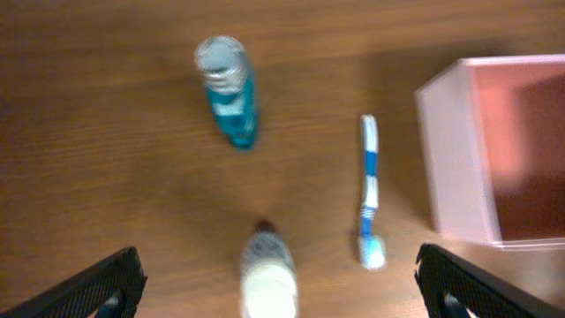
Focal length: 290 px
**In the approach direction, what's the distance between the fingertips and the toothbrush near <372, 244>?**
around 7.6 in

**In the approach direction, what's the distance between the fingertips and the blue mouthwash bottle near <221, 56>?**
around 5.5 in

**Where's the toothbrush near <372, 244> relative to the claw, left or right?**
right

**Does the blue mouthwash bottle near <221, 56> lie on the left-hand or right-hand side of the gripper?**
left

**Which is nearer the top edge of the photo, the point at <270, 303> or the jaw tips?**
the jaw tips

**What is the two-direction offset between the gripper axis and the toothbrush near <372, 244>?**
right 4.2 in and down 6.7 in

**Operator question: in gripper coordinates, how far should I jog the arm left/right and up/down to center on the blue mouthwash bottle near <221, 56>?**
left 1.7 in and up 1.9 in

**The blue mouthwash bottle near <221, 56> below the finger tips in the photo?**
no

